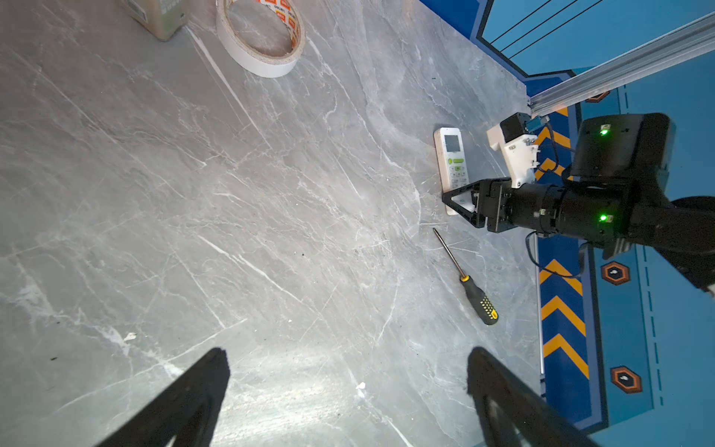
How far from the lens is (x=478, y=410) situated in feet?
0.302

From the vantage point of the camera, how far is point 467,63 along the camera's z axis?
0.506 metres

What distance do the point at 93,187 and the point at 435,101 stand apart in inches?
18.32

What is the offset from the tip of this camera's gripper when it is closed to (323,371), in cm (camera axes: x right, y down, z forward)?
(-2.9, 11.4, 19.7)

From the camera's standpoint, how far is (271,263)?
0.894ft

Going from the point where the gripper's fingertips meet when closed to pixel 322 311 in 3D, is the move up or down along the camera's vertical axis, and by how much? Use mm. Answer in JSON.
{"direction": "down", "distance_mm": 52}

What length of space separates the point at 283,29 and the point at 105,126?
21.2 centimetres

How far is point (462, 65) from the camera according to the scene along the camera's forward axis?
0.495 meters

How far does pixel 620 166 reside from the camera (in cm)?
25.5

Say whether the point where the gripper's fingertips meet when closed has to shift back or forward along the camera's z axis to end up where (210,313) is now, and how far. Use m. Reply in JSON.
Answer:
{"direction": "forward", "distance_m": 0.146}

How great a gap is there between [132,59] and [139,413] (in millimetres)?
285

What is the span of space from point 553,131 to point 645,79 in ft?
0.553

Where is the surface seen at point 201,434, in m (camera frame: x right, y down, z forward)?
(-0.045, 0.061, 0.076)

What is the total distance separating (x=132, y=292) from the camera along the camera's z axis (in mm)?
212

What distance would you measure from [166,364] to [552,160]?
0.863 m

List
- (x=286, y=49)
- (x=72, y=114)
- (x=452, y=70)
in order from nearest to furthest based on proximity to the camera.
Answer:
(x=72, y=114), (x=286, y=49), (x=452, y=70)

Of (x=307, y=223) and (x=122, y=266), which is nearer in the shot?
(x=122, y=266)

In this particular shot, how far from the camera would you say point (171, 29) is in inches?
9.17

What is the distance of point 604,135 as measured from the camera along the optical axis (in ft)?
0.858

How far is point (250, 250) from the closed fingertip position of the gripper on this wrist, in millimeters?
198

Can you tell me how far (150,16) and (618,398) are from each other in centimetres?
93.0

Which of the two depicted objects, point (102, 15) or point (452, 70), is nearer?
point (102, 15)

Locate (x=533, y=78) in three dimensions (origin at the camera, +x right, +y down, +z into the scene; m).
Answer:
(0.461, -0.329, 0.624)

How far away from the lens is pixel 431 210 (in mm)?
411

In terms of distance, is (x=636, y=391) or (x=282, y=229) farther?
(x=636, y=391)

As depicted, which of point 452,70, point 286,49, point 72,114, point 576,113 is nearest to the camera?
point 72,114

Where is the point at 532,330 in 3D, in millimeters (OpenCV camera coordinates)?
(400, 225, 542)
